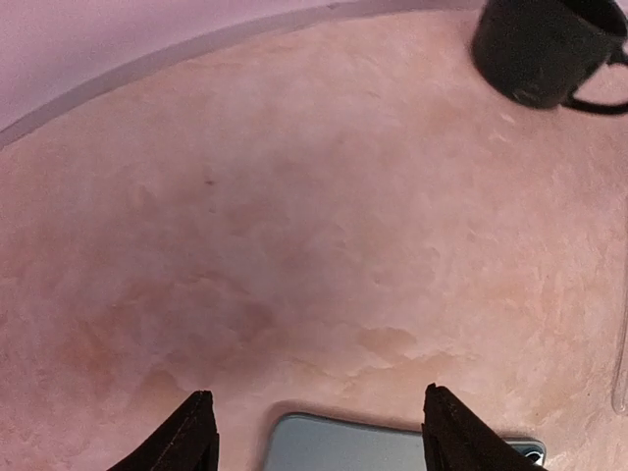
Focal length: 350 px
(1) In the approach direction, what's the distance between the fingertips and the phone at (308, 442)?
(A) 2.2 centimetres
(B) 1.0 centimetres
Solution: (A)
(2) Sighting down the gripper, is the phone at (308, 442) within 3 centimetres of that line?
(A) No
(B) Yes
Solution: (A)
